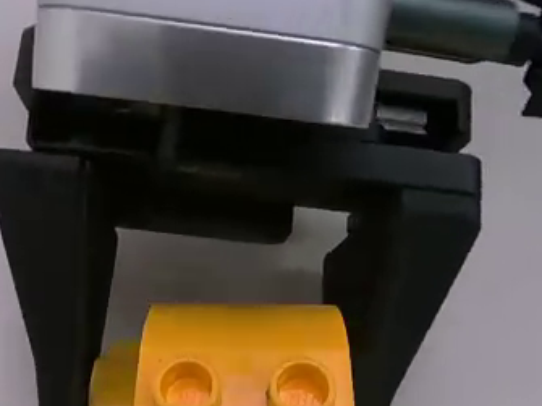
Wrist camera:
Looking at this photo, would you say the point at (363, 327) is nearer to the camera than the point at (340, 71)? nope
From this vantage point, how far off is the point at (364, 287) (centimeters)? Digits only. 14.4
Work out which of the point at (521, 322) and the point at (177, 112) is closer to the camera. point at (177, 112)
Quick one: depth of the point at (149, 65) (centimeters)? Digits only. 8.0
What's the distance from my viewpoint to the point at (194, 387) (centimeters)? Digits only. 9.0
